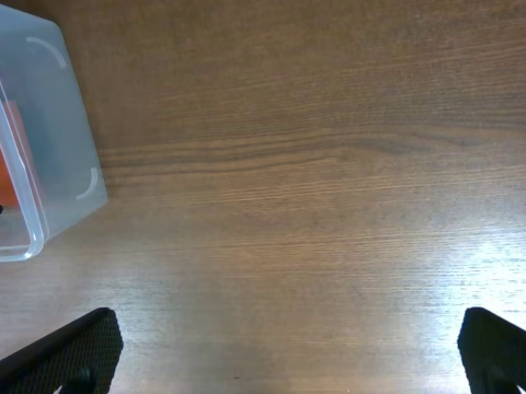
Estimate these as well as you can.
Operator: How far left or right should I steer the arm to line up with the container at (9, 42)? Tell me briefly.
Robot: It's 19.2 centimetres to the left.
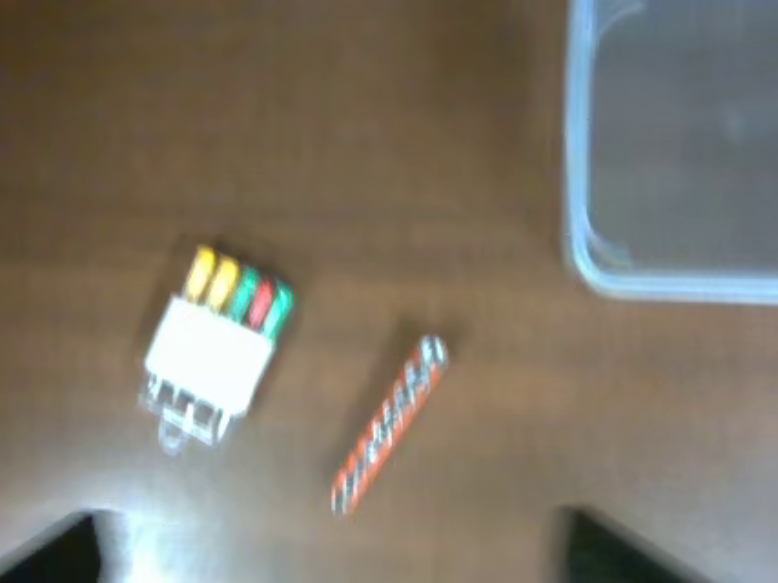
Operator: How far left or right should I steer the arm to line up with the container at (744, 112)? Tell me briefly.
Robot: It's 22.1 centimetres to the right.
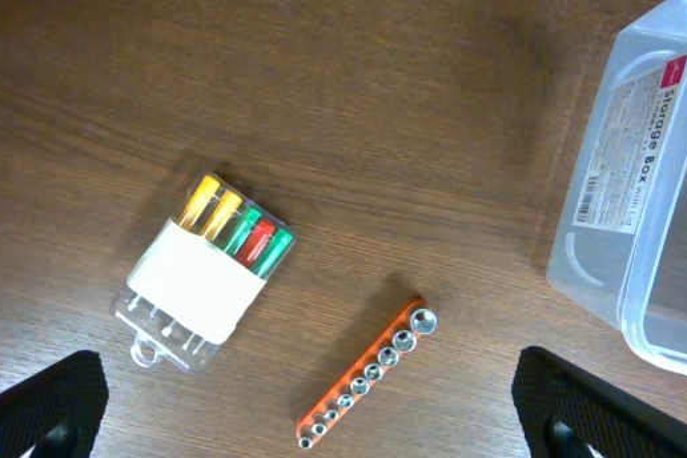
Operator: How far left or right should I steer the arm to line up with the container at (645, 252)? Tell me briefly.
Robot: It's 13.4 centimetres to the right.
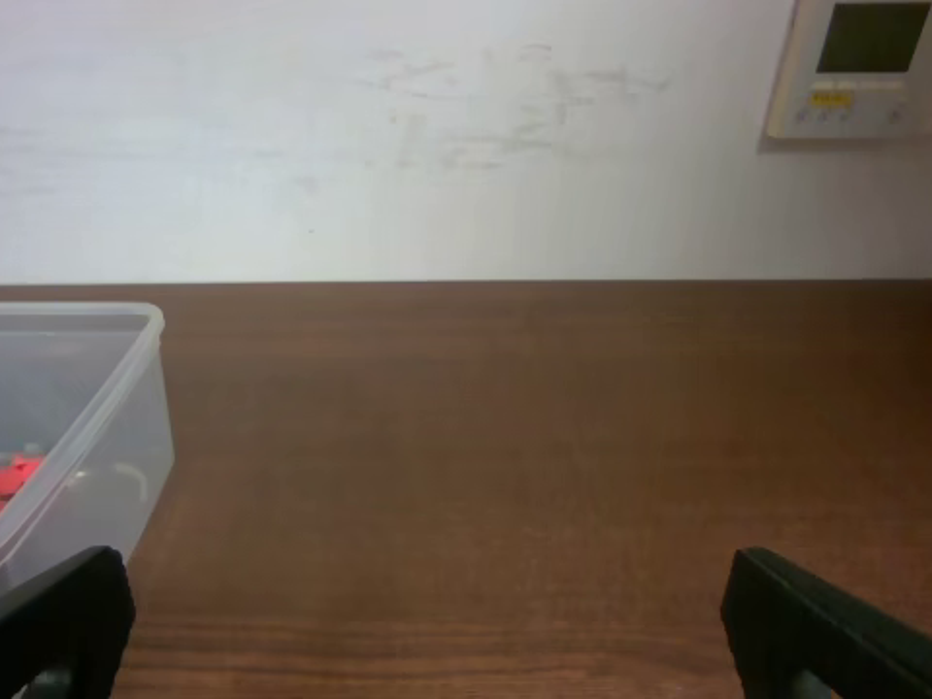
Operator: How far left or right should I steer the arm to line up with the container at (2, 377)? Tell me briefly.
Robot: It's 24.6 centimetres to the left.
